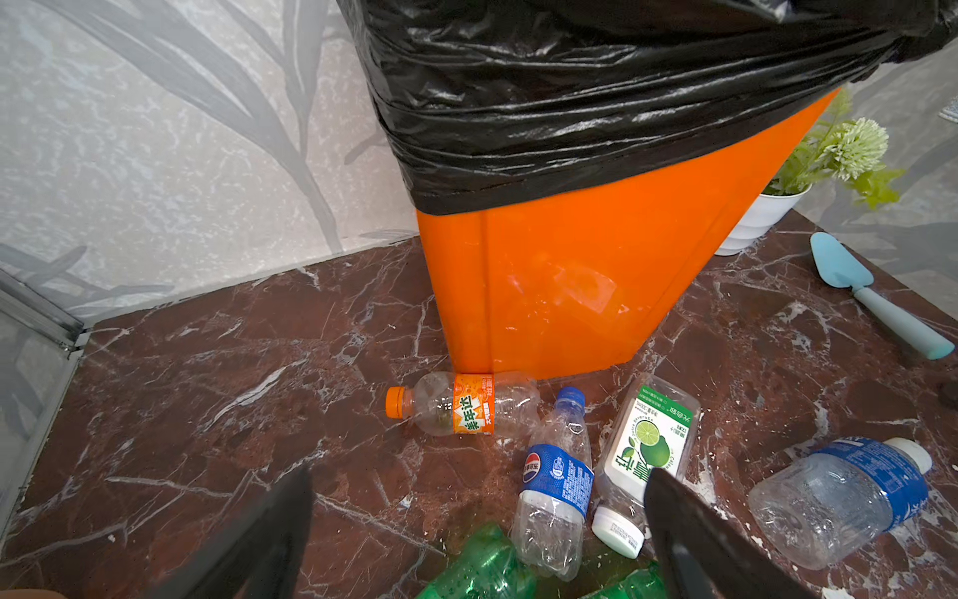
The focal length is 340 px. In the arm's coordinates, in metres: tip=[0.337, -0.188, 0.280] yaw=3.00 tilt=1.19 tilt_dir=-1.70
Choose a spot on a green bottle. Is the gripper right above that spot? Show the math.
Green bottle: pixel (487, 572)
Where the gripper would land: (477, 569)
Offset right in the picture ~ 0.006 m
Offset up in the picture ~ -0.002 m
Picture right, in the arm's axes = (cos(yaw), sin(yaw)) = (cos(3.00), sin(3.00)) = (-0.990, 0.141)
Picture up, in the arm's axes = (-sin(yaw), cos(yaw)) = (-0.141, -0.990)
Move = offset right * picture right + offset up * picture up = 0.006 * (-0.990, 0.141) + (-0.002) * (-0.141, -0.990) = (-0.006, 0.003) m
Target = tip + move = (0.337, -0.188) + (-0.006, 0.003) = (0.331, -0.185) m
Length of the move = sqrt((-0.006)**2 + 0.003**2) = 0.007 m
Lined up (within 0.02 m)? 0.007 < 0.02, so yes
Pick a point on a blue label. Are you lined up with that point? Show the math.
Blue label: pixel (557, 475)
Where the gripper would land: (477, 569)
Offset right in the picture ~ 0.071 m
Offset up in the picture ~ 0.063 m
Picture right, in the arm's axes = (cos(yaw), sin(yaw)) = (cos(3.00), sin(3.00)) = (-0.990, 0.141)
Picture up, in the arm's axes = (-sin(yaw), cos(yaw)) = (-0.141, -0.990)
Move = offset right * picture right + offset up * picture up = 0.071 * (-0.990, 0.141) + 0.063 * (-0.141, -0.990) = (-0.079, -0.052) m
Target = tip + move = (0.337, -0.188) + (-0.079, -0.052) = (0.258, -0.240) m
Length of the move = sqrt((-0.079)**2 + (-0.052)**2) = 0.095 m
Lined up (within 0.02 m)? 0.095 >= 0.02, so no
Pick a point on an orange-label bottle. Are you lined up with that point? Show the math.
Orange-label bottle: pixel (474, 394)
Where the gripper would land: (477, 569)
Offset right in the picture ~ -0.003 m
Offset up in the picture ~ 0.130 m
Picture right, in the arm's axes = (cos(yaw), sin(yaw)) = (cos(3.00), sin(3.00)) = (-0.990, 0.141)
Picture up, in the arm's axes = (-sin(yaw), cos(yaw)) = (-0.141, -0.990)
Move = offset right * picture right + offset up * picture up = -0.003 * (-0.990, 0.141) + 0.130 * (-0.141, -0.990) = (-0.015, -0.129) m
Target = tip + move = (0.337, -0.188) + (-0.015, -0.129) = (0.322, -0.317) m
Length of the move = sqrt((-0.015)**2 + (-0.129)**2) = 0.130 m
Lined up (within 0.02 m)? 0.130 >= 0.02, so no
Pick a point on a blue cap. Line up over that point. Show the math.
Blue cap: pixel (570, 394)
Where the gripper would land: (477, 569)
Offset right in the picture ~ 0.101 m
Offset up in the picture ~ 0.143 m
Picture right, in the arm's axes = (cos(yaw), sin(yaw)) = (cos(3.00), sin(3.00)) = (-0.990, 0.141)
Picture up, in the arm's axes = (-sin(yaw), cos(yaw)) = (-0.141, -0.990)
Move = offset right * picture right + offset up * picture up = 0.101 * (-0.990, 0.141) + 0.143 * (-0.141, -0.990) = (-0.120, -0.127) m
Target = tip + move = (0.337, -0.188) + (-0.120, -0.127) = (0.217, -0.315) m
Length of the move = sqrt((-0.120)**2 + (-0.127)**2) = 0.175 m
Already lined up (within 0.02 m)? 0.175 >= 0.02, so no
